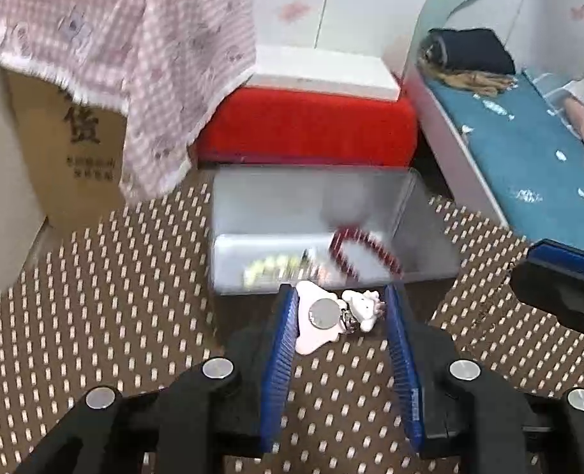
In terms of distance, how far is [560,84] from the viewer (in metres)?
1.32

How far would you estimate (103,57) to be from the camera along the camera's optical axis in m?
0.66

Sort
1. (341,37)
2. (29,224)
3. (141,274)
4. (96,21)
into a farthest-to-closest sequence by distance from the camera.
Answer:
1. (341,37)
2. (29,224)
3. (96,21)
4. (141,274)

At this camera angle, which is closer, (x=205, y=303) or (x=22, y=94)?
(x=205, y=303)

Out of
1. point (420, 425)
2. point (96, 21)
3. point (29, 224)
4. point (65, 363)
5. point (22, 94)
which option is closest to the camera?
point (420, 425)

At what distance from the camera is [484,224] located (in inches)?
13.63

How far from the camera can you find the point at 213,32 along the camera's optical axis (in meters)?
0.94

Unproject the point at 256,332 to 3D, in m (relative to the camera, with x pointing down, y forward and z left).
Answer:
(0.025, 0.102, 0.010)

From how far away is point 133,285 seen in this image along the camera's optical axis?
0.874 feet

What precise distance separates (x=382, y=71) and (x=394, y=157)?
335 mm

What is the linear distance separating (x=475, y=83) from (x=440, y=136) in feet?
0.93

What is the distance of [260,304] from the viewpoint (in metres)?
0.20

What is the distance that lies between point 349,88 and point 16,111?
1040 mm

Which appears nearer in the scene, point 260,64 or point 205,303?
point 205,303

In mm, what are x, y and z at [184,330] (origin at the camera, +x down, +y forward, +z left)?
(62, 249, 71)

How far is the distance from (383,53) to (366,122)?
1.337ft

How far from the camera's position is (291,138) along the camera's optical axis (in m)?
1.34

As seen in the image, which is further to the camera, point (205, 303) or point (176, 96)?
point (176, 96)

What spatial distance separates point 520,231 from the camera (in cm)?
79.2

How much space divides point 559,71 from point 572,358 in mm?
1805

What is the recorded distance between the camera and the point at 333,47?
1.45 metres

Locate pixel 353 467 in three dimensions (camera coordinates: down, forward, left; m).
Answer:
(0.133, 0.197, -0.030)

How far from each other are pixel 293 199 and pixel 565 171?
1104 millimetres
